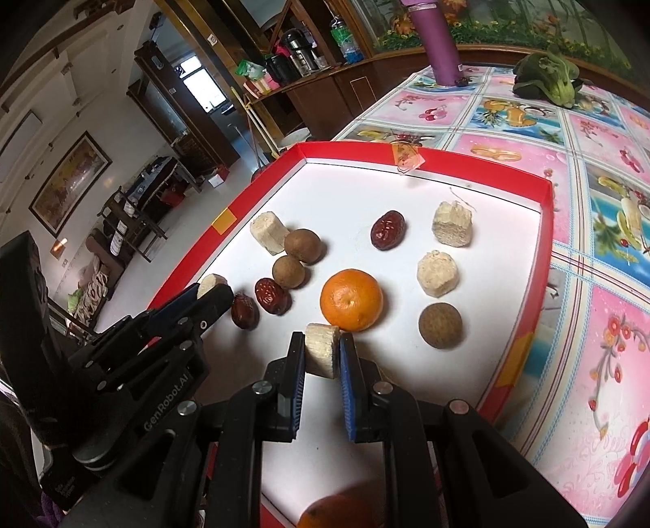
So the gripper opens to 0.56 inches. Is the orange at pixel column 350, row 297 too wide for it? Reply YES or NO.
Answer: YES
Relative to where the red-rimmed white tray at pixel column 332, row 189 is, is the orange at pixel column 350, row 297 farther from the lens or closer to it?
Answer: closer
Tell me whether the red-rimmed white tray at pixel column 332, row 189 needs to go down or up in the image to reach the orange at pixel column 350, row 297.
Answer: down
